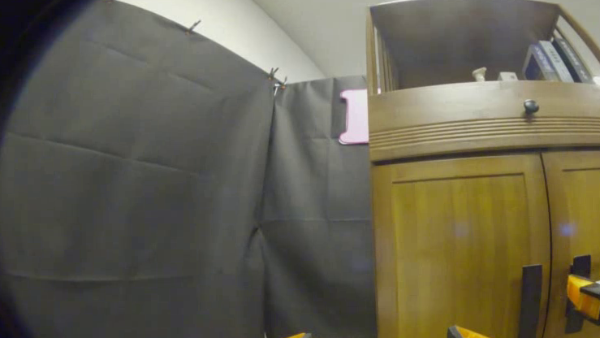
**depth of the shoe cabinet near (500, 269)
1: 501 millimeters
2: 230 millimeters
3: 738 millimeters
4: 340 millimeters**
2

**What is the distance between point (522, 141) and the shoe cabinet near (500, 269), measured point to point?
1: 335 millimeters
2: 76 millimeters
3: 204 millimeters
4: 125 millimeters**
3

**Find the distance between point (328, 238) and point (515, 314).
1: 699 millimeters
2: 1345 millimeters**
1

**How far away does point (515, 314) sit from the point where this was shot?
1: 199 millimeters
2: 99 millimeters
3: 140 millimeters
4: 283 millimeters**
1

**Estimate how far point (445, 260) lies from point (491, 172) in the physical scene.
1: 220 millimeters
2: 148 millimeters
3: 99 millimeters**
2

